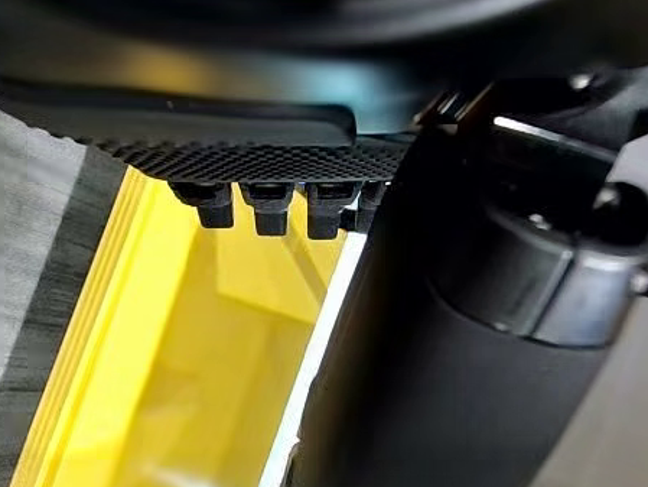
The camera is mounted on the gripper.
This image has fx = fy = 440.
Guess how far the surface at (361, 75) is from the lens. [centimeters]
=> The depth is 5.1 cm.
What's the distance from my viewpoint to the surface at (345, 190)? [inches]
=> Somewhere near 5.3 in.
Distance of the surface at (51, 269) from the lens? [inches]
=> 23.6 in.
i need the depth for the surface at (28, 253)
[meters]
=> 0.569 m or so.
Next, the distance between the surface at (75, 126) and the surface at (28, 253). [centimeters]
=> They're about 62.7 cm apart.
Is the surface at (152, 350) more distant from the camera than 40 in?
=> no
